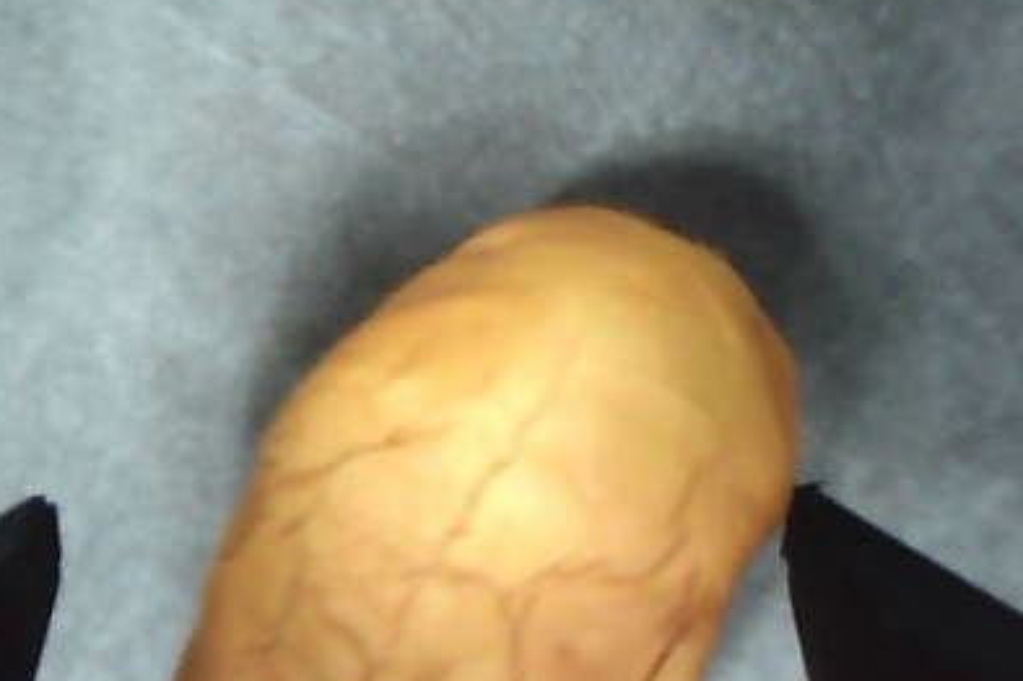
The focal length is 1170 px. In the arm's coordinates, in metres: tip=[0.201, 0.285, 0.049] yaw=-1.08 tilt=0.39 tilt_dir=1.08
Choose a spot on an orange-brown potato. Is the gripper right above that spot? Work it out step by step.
Orange-brown potato: pixel (479, 541)
Where the gripper would land: (430, 532)
Gap right in the picture ≈ 0.009 m
Gap up in the picture ≈ 0.006 m
Picture right, in the arm's axes = (cos(yaw), sin(yaw)) = (cos(-1.08), sin(-1.08)) = (0.471, -0.882)
Picture up, in the arm's axes = (-sin(yaw), cos(yaw)) = (0.882, 0.471)
Move = gap right × picture right + gap up × picture up = 0.009 × (0.471, -0.882) + 0.006 × (0.882, 0.471) = (0.010, -0.005) m
Target = tip + move = (0.201, 0.285) + (0.010, -0.005) = (0.211, 0.280) m
Length of the move = √(0.010² + (-0.005)²) = 0.011 m
Lined up (within 0.02 m)? 0.011 < 0.02, so yes
